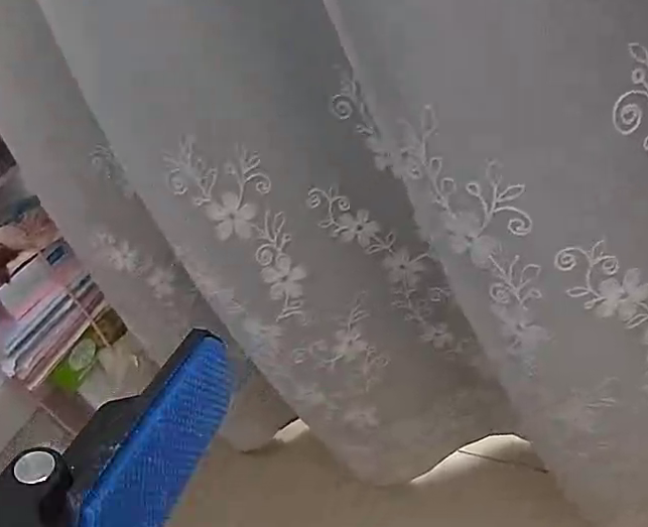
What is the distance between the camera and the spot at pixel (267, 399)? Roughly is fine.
0.84 m
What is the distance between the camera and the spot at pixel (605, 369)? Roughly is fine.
0.35 m
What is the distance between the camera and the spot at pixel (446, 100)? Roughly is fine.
0.27 m
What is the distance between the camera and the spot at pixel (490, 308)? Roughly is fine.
0.37 m
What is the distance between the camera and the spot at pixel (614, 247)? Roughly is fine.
0.30 m
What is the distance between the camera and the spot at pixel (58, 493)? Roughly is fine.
0.08 m
